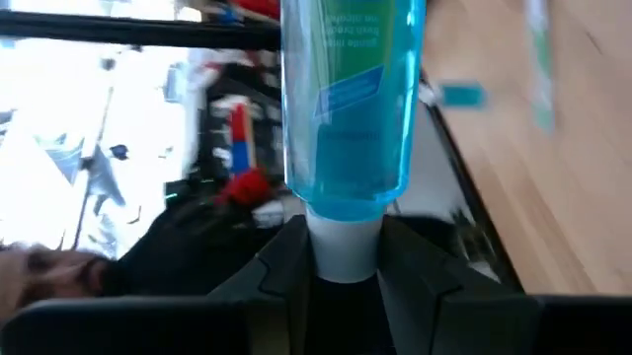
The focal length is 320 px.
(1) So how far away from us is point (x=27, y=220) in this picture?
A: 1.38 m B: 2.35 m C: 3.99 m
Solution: B: 2.35 m
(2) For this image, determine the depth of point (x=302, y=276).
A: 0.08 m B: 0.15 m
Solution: A: 0.08 m
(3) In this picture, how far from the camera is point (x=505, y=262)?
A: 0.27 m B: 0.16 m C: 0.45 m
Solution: C: 0.45 m
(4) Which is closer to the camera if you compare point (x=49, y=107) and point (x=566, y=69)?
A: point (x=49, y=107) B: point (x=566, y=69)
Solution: B: point (x=566, y=69)
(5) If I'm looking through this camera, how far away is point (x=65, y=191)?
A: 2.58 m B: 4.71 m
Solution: A: 2.58 m
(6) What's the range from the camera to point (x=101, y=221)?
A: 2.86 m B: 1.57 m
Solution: A: 2.86 m
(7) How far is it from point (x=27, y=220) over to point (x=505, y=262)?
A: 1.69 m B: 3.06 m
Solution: B: 3.06 m
